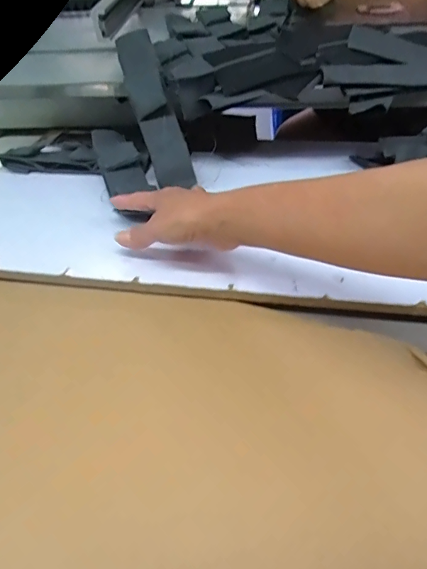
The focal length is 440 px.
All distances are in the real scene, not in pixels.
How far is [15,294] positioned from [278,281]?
0.240 metres

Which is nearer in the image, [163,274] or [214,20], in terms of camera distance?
[163,274]

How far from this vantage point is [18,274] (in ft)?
1.336

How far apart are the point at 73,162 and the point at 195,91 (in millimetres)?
188

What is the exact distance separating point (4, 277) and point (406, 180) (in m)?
0.350

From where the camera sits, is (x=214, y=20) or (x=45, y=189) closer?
(x=45, y=189)

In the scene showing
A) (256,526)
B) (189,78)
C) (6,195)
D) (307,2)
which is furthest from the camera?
(307,2)

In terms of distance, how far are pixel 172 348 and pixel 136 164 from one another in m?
0.261

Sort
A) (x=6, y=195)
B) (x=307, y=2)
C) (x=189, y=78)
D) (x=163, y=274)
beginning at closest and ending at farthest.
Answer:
(x=163, y=274), (x=189, y=78), (x=6, y=195), (x=307, y=2)

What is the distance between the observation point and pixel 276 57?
515 mm

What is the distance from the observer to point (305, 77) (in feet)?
1.691

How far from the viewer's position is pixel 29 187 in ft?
1.851

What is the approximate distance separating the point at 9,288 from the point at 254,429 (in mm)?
254

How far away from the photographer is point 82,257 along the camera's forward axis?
423 millimetres

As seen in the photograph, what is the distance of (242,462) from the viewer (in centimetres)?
34.9

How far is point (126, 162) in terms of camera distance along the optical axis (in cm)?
52.9

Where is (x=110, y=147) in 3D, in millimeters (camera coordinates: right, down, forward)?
(-128, -170, 545)

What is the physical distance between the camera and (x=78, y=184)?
1.830 feet

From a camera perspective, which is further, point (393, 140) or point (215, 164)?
point (215, 164)

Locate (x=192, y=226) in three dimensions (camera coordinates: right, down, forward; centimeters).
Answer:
(-1.6, -4.5, 34.2)

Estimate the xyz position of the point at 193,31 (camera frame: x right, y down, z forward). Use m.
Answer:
(-0.030, -0.373, 0.650)

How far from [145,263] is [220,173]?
220 mm

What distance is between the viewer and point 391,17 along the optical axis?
0.742m
